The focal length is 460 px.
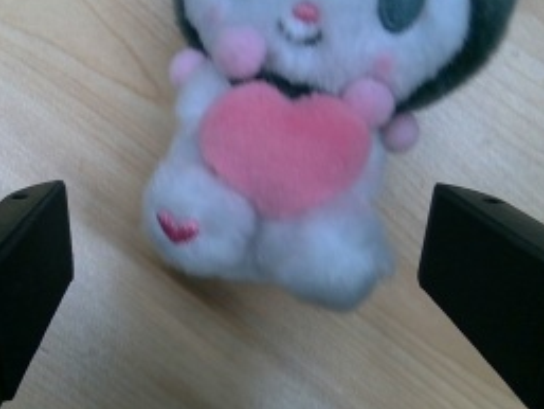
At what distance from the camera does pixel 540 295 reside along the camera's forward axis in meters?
0.074

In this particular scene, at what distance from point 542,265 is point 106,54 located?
112 mm

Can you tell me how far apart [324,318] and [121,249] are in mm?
64

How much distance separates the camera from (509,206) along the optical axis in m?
0.090

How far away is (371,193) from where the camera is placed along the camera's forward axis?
0.090 m

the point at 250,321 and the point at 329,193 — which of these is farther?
the point at 250,321

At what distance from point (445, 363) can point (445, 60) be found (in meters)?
0.097

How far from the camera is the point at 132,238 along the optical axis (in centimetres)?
13.0

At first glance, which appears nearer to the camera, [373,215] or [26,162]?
[373,215]

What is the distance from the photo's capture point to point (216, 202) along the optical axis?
8.4cm

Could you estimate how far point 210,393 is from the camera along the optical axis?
13.8cm

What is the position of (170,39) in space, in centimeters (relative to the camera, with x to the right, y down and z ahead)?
(-2.9, -4.7, 12.6)

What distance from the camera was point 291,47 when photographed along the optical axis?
0.291 feet

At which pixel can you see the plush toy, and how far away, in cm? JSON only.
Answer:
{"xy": [310, 96], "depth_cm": 8.8}

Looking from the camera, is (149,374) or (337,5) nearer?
(337,5)

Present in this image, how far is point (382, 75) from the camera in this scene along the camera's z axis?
90mm

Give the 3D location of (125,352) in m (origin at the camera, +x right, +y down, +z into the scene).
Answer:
(-0.043, 0.044, 0.133)

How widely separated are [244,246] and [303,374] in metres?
0.069
